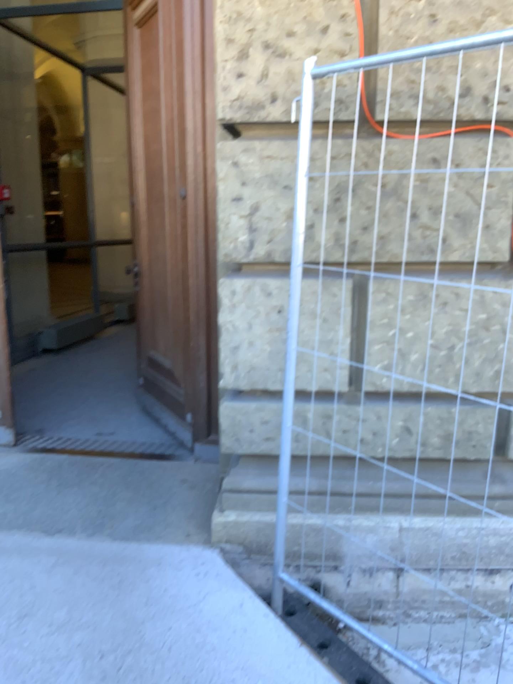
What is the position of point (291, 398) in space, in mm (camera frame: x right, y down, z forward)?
(130, 225, 2227)

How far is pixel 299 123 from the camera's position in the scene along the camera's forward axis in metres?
1.85

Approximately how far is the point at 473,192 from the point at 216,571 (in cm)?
173

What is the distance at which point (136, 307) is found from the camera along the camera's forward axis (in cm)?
402

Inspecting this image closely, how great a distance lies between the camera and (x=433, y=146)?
82.1 inches

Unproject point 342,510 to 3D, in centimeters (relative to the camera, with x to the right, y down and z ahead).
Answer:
(35, 71, 238)

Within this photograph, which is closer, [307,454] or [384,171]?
[384,171]

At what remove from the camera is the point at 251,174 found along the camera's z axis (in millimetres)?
2150

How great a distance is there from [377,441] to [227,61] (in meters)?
1.56

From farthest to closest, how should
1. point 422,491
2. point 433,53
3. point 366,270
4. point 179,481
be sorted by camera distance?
point 179,481 > point 422,491 > point 366,270 > point 433,53

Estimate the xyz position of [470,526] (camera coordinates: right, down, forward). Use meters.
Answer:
(0.83, 0.73, 2.25)

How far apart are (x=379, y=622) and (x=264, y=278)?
4.74 feet

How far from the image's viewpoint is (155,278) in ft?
12.4

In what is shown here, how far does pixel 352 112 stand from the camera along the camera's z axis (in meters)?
2.08

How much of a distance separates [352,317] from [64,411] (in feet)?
9.02

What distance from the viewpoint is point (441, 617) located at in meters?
2.33

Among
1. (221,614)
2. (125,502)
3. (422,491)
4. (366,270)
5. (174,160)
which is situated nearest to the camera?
(221,614)

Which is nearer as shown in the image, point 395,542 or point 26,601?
point 26,601

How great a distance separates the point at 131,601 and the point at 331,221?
1575 mm

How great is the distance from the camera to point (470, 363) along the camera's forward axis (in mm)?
2248

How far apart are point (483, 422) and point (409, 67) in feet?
4.53

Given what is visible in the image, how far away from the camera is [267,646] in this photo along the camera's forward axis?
1.87m

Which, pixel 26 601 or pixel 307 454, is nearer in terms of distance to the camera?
pixel 26 601
